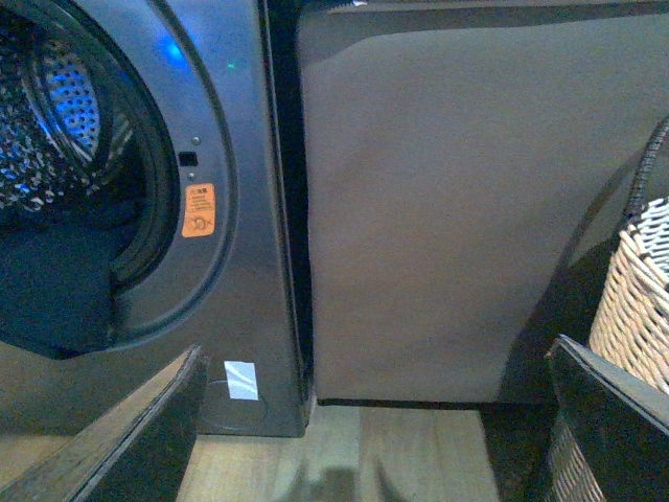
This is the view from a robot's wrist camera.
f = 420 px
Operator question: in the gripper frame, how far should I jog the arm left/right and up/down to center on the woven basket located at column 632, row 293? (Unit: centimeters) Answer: right: 23.0 centimeters and down: 12.2 centimeters
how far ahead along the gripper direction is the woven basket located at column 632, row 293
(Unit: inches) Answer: 7.7 inches
